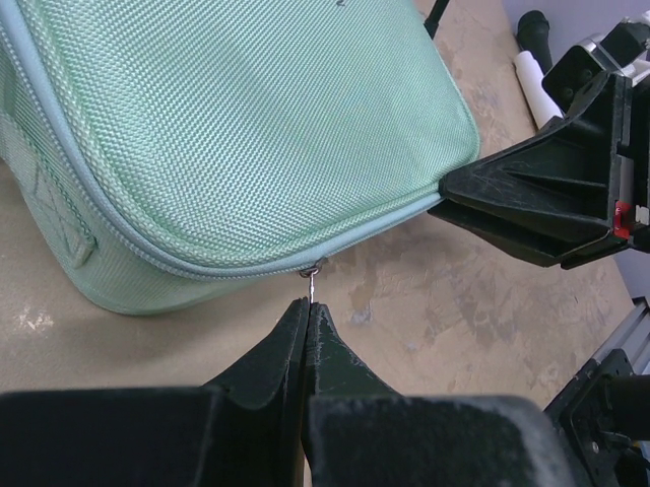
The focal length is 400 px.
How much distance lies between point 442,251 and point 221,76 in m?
0.254

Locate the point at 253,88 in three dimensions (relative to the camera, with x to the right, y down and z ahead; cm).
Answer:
(-2.8, -5.6, 14.0)

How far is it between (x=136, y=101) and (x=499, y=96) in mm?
535

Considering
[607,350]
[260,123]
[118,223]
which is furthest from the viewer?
[607,350]

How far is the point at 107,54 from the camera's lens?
0.112 metres

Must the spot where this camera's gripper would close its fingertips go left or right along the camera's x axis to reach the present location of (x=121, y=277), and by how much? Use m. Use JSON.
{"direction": "left", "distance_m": 0.067}

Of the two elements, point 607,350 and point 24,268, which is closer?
point 24,268

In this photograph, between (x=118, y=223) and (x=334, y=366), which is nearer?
(x=334, y=366)

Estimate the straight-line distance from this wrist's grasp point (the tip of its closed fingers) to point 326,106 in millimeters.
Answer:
84

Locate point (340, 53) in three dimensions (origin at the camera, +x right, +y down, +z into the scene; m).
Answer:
(0.004, -0.087, 0.177)

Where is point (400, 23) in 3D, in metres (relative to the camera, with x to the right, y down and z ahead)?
(0.039, -0.126, 0.222)

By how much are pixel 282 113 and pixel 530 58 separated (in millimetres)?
596

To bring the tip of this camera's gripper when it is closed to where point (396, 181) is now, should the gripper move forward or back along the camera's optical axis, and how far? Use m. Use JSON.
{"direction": "forward", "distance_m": 0.030}

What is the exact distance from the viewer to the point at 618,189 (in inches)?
7.67

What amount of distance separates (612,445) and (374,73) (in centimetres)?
43.5

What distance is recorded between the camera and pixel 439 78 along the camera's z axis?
23.4 centimetres

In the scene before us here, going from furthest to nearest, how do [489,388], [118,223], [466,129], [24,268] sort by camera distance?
[489,388] > [466,129] > [24,268] > [118,223]

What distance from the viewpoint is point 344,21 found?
7.32 inches

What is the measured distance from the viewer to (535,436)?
3.1cm

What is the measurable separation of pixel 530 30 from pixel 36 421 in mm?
790

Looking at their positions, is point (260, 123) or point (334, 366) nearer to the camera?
point (334, 366)

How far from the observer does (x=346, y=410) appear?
0.032 metres

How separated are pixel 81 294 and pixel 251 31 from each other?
0.129 m

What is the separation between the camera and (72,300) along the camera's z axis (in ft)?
0.547

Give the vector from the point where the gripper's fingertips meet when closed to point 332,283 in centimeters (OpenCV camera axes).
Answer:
(0.9, -0.1, 10.8)

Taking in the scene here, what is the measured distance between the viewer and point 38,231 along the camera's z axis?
0.166 meters

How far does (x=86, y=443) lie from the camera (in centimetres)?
3.0
